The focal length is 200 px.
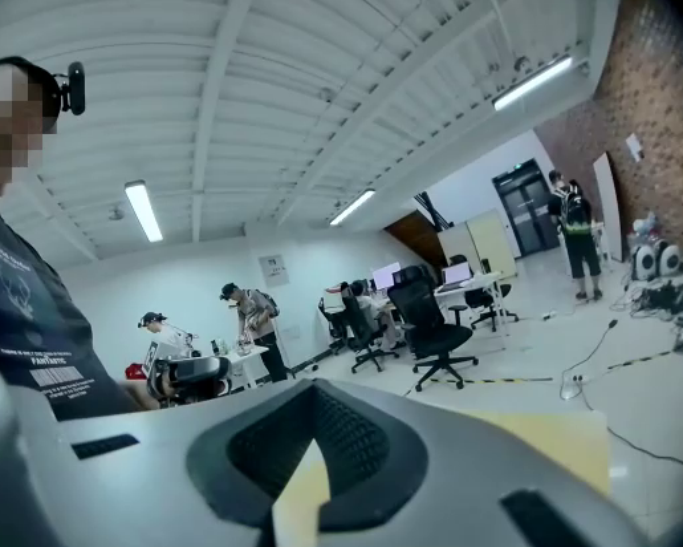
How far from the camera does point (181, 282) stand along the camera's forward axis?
2.575 metres

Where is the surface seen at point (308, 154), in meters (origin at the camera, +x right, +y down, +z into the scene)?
(-0.397, -1.563, 2.393)

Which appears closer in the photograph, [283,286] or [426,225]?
[283,286]

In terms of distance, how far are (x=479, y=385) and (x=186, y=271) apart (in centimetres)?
404.7

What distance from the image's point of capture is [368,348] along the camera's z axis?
2.626 metres

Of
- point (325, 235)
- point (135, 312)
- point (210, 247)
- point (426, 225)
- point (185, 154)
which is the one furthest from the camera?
point (426, 225)

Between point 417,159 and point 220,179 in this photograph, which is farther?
point 417,159

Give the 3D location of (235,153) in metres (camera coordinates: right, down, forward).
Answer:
(-1.135, -1.367, 1.853)

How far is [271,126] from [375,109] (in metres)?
1.085

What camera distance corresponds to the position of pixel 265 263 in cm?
348.6

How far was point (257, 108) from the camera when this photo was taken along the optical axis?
1.447 meters

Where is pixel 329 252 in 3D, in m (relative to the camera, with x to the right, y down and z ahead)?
(-0.265, -0.468, 4.492)

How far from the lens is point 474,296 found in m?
2.511

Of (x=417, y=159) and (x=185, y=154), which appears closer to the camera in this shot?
(x=185, y=154)

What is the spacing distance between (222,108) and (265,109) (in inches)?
15.98

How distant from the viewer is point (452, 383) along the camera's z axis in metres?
1.599

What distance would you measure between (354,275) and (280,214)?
7.198ft

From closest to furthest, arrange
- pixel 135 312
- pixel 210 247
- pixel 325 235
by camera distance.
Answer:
pixel 135 312 < pixel 210 247 < pixel 325 235

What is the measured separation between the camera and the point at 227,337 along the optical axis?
275.9cm

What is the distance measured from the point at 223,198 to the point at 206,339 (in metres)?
2.184

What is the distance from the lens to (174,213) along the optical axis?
87.42 inches

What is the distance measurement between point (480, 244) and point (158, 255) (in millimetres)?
7153

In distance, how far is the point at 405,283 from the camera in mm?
2108
